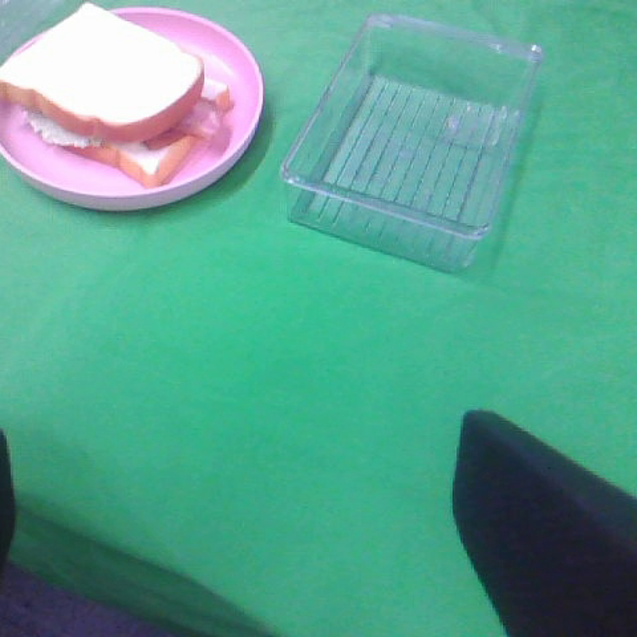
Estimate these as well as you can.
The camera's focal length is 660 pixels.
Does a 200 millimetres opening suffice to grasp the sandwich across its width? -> yes
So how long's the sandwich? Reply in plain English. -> close to 151 millimetres
